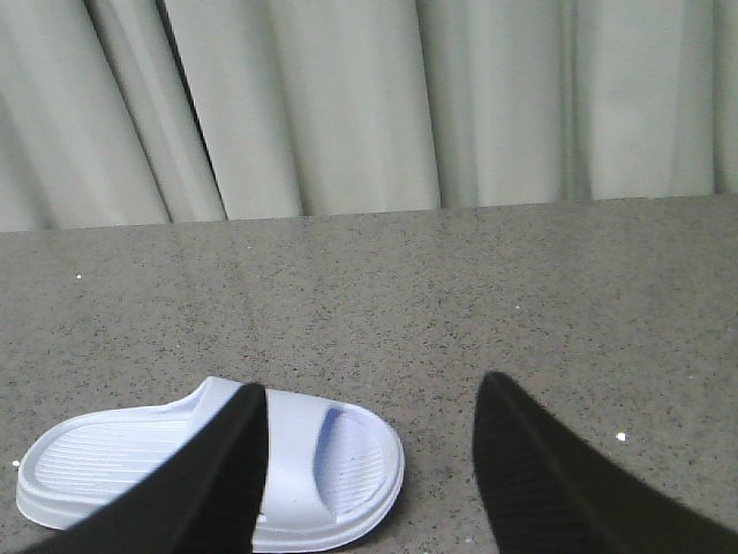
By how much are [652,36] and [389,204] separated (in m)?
0.31

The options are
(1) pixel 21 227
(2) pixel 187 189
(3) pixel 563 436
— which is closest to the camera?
(3) pixel 563 436

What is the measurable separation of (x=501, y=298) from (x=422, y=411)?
0.481 ft

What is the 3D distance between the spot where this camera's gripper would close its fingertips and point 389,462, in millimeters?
222

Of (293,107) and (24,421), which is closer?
(24,421)

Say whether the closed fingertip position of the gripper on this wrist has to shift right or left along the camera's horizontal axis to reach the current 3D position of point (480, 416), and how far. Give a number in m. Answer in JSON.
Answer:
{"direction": "right", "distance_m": 0.020}

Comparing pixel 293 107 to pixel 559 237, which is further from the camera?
pixel 293 107

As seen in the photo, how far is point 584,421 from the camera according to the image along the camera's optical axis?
367 mm

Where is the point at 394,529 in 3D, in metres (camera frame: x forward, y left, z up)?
(0.318, -0.012, -0.148)

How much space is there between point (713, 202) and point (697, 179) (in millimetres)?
33

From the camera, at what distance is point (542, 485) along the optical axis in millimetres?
77

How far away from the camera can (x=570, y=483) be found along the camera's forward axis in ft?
0.24

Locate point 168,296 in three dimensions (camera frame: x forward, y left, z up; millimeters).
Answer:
(562, 203, -31)

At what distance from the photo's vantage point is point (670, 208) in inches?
23.39

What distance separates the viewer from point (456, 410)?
388 mm

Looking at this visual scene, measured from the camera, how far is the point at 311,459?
315 mm

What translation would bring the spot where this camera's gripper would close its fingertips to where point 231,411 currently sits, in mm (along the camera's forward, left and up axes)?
(-19, 25, 6)

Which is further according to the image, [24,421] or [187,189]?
[187,189]

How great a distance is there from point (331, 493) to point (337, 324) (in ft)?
0.61

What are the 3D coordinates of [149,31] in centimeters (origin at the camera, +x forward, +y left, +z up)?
(59.1, 23.3, 24.2)

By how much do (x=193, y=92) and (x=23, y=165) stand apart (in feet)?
0.90

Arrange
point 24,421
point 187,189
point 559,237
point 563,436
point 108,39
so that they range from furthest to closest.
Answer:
point 187,189
point 108,39
point 559,237
point 24,421
point 563,436

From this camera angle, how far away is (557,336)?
44.2cm

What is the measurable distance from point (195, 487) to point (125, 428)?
13.55 inches

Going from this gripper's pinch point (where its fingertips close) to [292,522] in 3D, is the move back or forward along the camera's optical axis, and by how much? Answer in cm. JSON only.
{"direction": "forward", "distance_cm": 18.4}

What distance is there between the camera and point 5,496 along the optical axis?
1.215 ft

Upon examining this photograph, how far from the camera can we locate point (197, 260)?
0.62 meters
